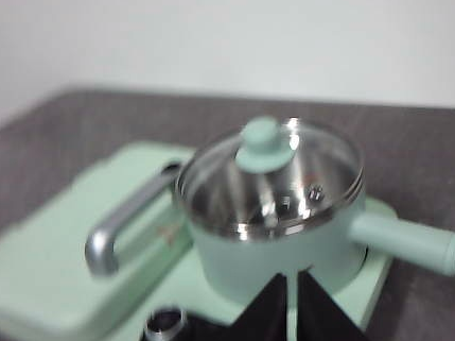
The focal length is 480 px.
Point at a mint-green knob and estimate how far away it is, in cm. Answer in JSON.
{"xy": [265, 151], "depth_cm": 38.1}
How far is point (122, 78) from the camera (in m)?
1.004
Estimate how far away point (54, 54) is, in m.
1.061
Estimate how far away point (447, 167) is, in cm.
61.4
